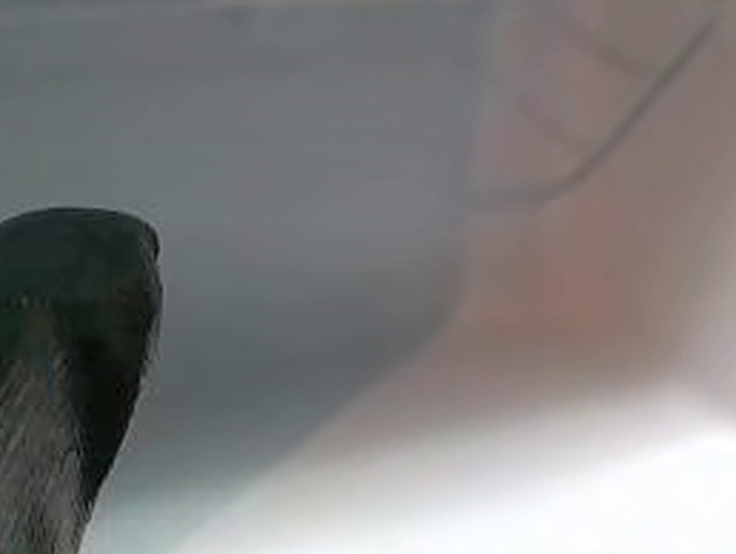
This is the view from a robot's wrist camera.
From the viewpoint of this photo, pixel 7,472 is 7.3 cm away.
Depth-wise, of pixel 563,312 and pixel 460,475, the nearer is pixel 460,475.
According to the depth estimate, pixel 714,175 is 44.6 cm from the camera.
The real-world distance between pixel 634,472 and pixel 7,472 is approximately 39.1 cm.
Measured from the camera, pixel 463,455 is 44.7 cm away.
